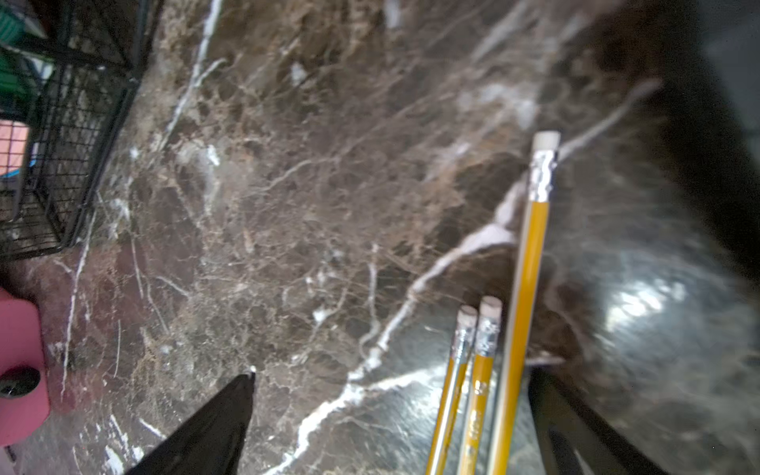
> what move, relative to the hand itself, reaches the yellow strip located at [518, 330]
right 0.045 m; up 0.019 m; forward 0.009 m
